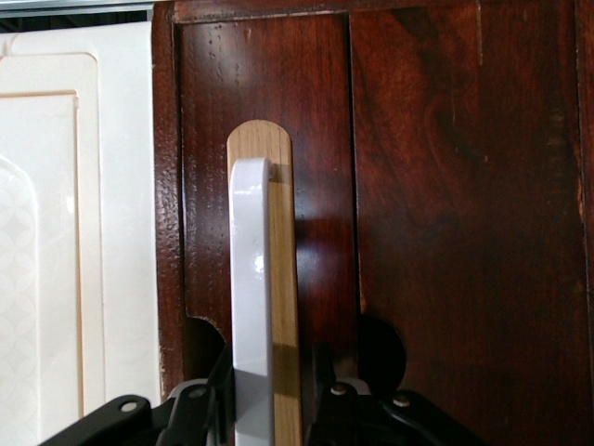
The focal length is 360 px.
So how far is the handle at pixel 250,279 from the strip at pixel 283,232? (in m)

Estimated: 0.034 metres.

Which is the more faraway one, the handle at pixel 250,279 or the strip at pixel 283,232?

The strip is further away.

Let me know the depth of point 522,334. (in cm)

It's 15.2 centimetres away.

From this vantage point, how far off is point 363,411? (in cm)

Approximately 10.8 centimetres.

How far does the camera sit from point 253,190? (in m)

Close to 0.132 metres.

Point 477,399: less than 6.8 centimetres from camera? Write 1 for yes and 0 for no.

0

